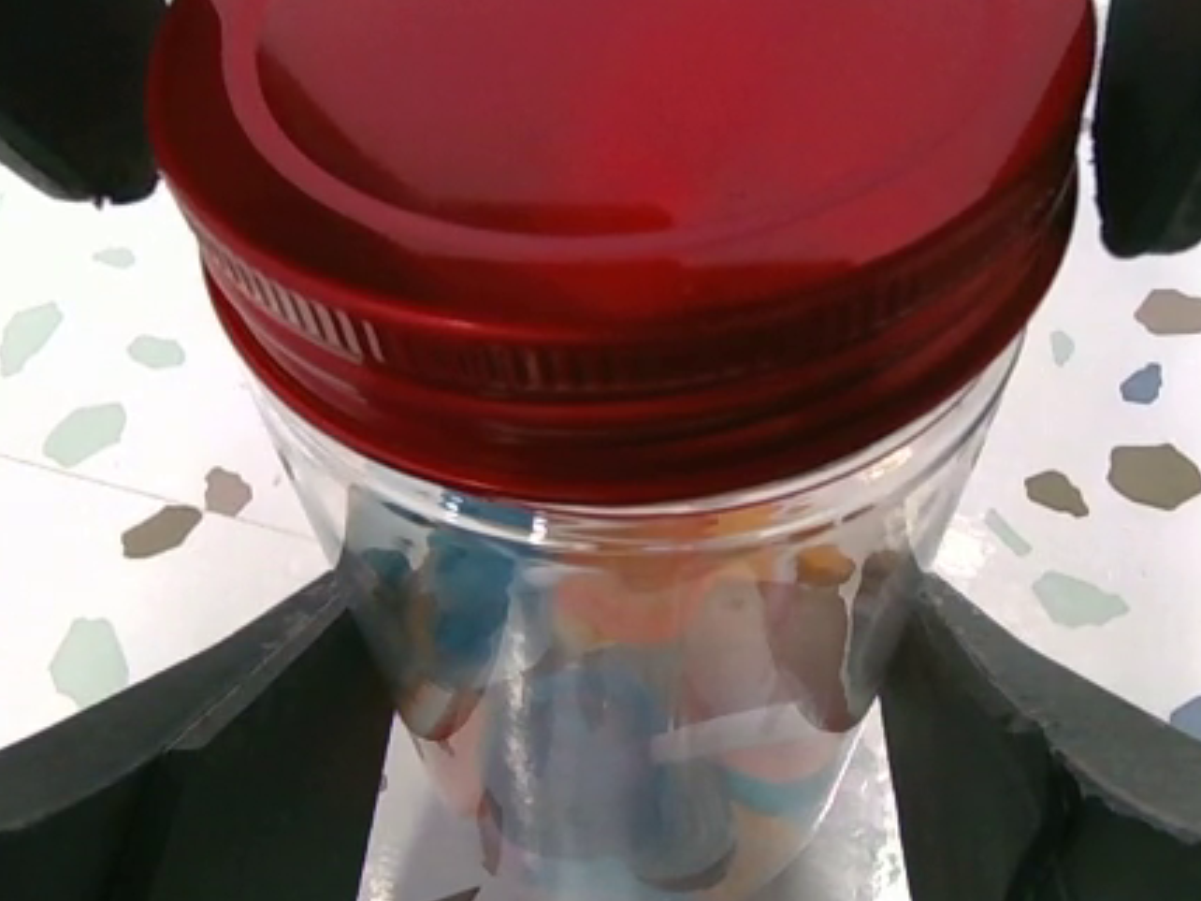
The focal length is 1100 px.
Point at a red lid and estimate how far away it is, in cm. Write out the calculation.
Pixel: (615, 124)
Endpoints: (155, 141), (1073, 141)
Apparent span = 1073 - 155 = 918 px
Actual span ~ 5.5 cm
Depth = focal length * actual span / apparent span = 1100 * 5.5 / 918 = 6.6 cm
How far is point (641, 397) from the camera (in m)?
0.060
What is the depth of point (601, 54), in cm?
7.0
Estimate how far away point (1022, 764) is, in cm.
8.3
